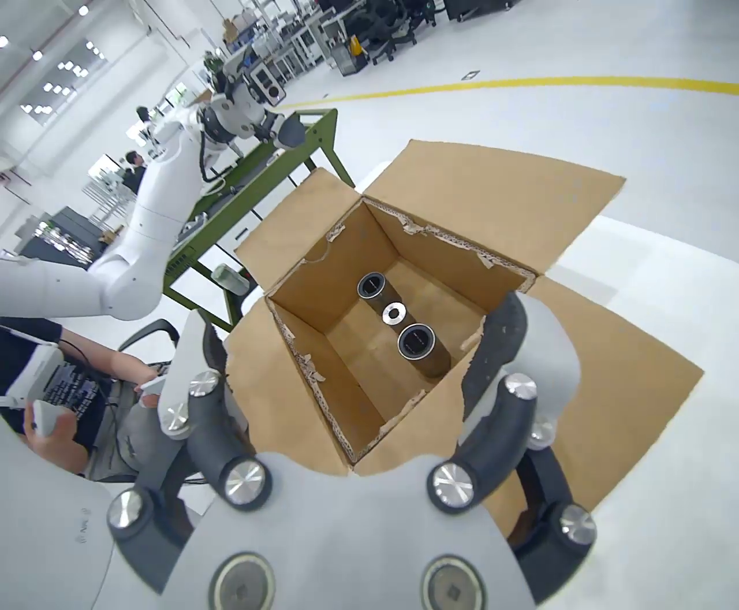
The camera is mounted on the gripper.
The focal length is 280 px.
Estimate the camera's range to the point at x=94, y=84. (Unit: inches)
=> The distance from the camera to the point at x=94, y=84 is 166.0 in.
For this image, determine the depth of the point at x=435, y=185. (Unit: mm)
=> The depth of the point at x=435, y=185 is 354 mm.
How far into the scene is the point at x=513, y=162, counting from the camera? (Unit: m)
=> The camera sees the point at x=513, y=162 at a depth of 0.296 m.
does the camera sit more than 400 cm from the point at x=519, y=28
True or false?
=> false
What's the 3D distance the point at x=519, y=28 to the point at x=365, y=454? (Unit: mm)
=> As the crow flies, the point at x=519, y=28 to the point at x=365, y=454 is 3498 mm.
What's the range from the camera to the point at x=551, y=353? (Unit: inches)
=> The z-distance from the camera to the point at x=551, y=353 is 3.0 in.
